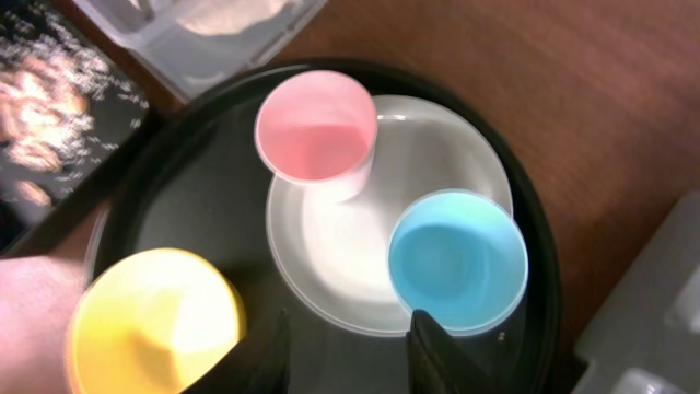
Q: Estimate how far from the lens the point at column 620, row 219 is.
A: 0.277 m
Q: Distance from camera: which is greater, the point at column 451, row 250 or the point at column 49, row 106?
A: the point at column 49, row 106
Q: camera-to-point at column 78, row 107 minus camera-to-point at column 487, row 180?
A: 0.069 m
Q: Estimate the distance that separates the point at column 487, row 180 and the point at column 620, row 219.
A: 0.111 m
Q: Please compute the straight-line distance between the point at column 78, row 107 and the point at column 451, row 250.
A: 0.373 m
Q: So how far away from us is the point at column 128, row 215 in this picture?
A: 0.306 m
